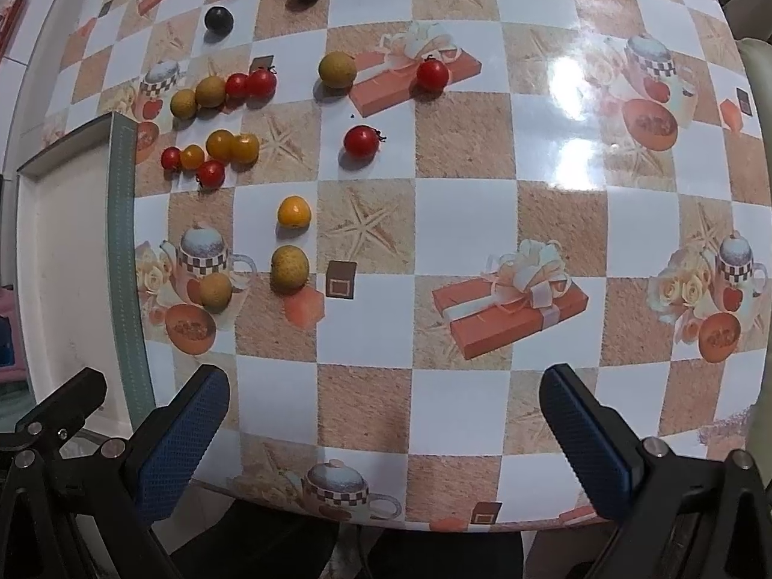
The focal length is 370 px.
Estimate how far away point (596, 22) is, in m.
0.213
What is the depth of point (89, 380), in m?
0.118
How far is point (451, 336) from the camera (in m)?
0.237
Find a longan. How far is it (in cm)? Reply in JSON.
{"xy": [289, 267], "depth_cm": 22.9}
